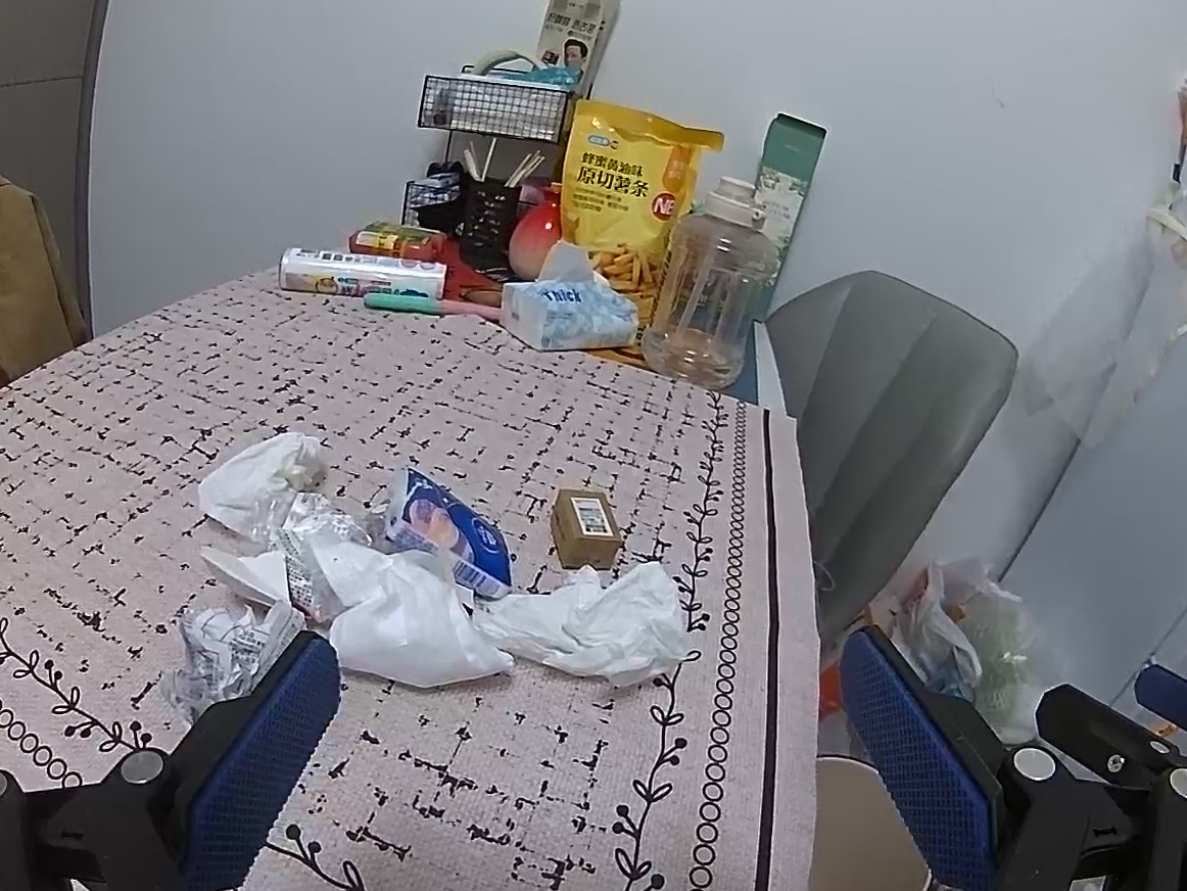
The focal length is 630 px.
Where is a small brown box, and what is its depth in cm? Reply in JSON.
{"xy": [588, 535], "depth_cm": 36.7}
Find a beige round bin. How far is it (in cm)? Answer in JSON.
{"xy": [867, 881], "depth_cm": 61.1}
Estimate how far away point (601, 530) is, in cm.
37.5
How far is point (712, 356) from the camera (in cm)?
68.6
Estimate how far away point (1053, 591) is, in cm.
97.0
